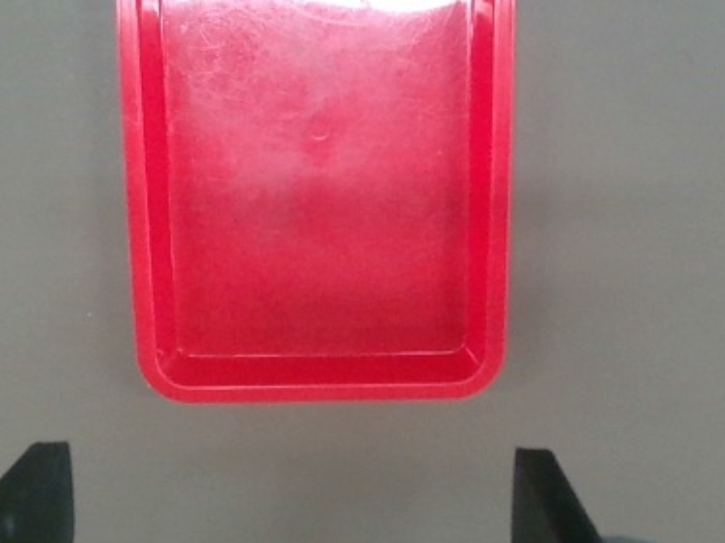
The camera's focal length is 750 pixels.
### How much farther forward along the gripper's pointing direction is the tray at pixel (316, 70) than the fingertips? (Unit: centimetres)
38.3 cm

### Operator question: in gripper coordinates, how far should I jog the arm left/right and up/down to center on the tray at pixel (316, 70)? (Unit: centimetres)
left by 0.9 cm, up by 10.1 cm

